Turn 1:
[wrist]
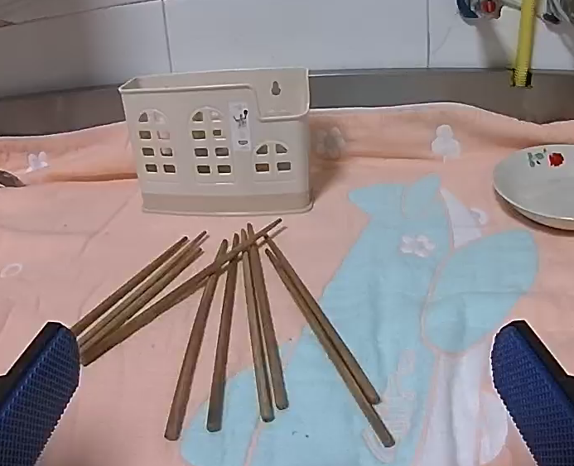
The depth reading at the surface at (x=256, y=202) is 543 mm.
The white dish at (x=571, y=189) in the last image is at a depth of 521 mm.
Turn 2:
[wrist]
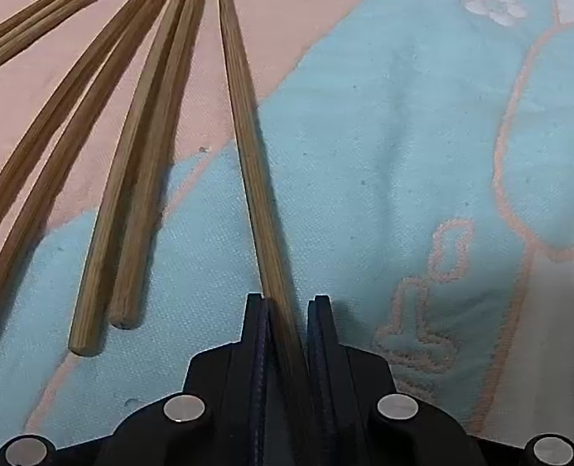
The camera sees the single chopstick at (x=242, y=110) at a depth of 177 mm.
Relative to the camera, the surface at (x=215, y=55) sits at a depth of 204 mm.
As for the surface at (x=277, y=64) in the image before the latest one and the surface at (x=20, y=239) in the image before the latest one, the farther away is the surface at (x=277, y=64) in the image before the latest one.
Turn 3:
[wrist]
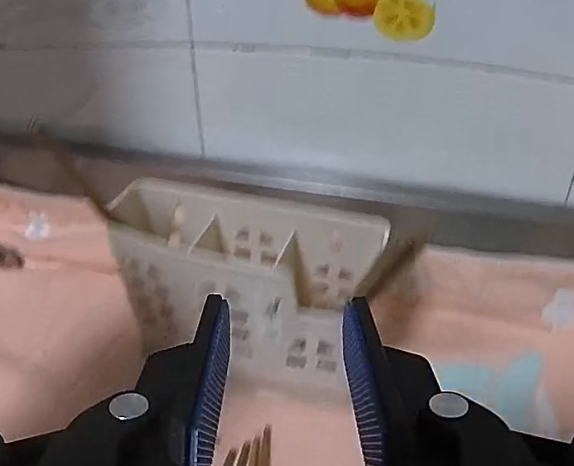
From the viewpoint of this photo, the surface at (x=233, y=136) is 453 mm away.
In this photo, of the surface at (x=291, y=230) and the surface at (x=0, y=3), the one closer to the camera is the surface at (x=291, y=230).
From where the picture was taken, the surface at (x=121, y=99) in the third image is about 464 mm away.
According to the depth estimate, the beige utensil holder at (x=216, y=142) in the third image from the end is 510 mm from the camera.
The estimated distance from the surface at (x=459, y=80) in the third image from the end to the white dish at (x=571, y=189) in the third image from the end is 193 mm.
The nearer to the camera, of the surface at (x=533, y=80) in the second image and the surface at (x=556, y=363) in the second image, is the surface at (x=556, y=363) in the second image.
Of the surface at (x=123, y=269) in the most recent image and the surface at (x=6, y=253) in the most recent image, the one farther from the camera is the surface at (x=6, y=253) in the most recent image.
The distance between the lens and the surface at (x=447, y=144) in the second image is 165 mm.
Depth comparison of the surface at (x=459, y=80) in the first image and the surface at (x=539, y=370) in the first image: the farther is the surface at (x=459, y=80) in the first image.
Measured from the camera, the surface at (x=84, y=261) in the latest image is 514 mm away.
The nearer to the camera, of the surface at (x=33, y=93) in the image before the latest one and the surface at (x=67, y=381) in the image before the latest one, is the surface at (x=67, y=381) in the image before the latest one.
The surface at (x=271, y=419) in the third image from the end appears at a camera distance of 311 mm.
